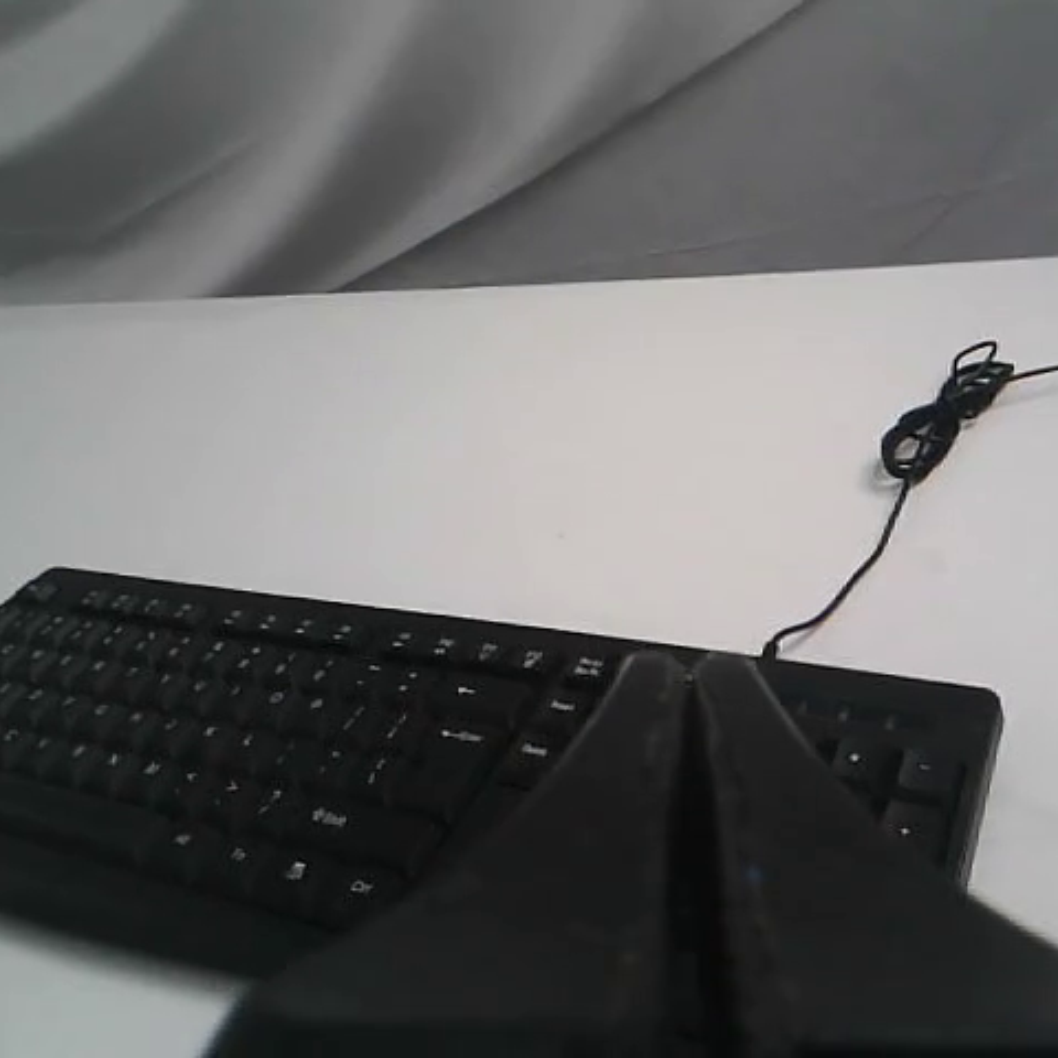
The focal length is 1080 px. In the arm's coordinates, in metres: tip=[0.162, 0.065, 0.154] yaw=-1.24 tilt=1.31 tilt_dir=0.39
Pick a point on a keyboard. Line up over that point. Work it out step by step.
Keyboard: pixel (217, 772)
Going straight down, the gripper lands: below the image
Gap right in the image: about -0.188 m
Gap up in the image: about 0.166 m
Image right, in the arm's axes = (cos(yaw), sin(yaw)) = (cos(-1.24), sin(-1.24)) = (0.325, -0.946)
Image up, in the arm's axes = (-sin(yaw), cos(yaw)) = (0.946, 0.325)
Move = gap right * image right + gap up * image up = -0.188 * (0.325, -0.946) + 0.166 * (0.946, 0.325) = (0.096, 0.232) m
New position = tip + move = (0.162, 0.065) + (0.096, 0.232) = (0.258, 0.297) m
Length of the move = sqrt(0.096^2 + 0.232^2) = 0.251 m
Already lined up (within 0.02 m)? 0.251 >= 0.02, so no
